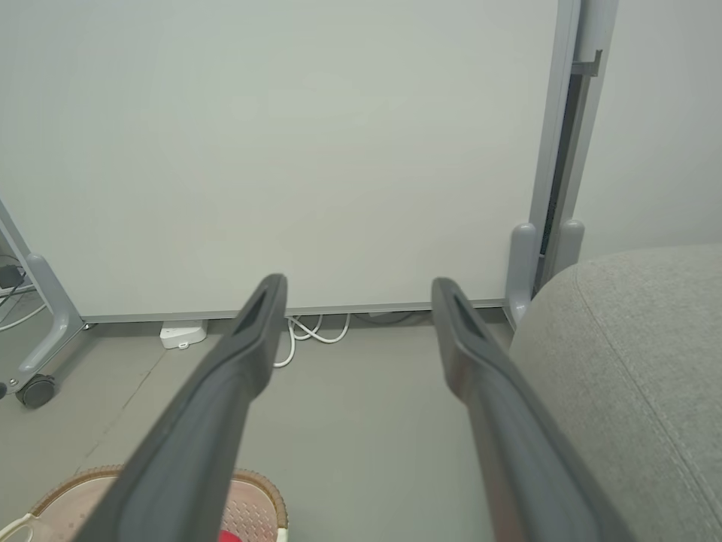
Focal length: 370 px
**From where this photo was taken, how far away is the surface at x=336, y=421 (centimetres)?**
62.5 cm

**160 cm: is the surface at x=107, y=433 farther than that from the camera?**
no

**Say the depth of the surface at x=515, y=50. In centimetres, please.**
49.4 cm

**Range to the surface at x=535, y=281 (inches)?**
27.9 in

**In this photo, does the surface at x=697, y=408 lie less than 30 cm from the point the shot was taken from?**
yes

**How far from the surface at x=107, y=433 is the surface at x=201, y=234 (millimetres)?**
393 mm

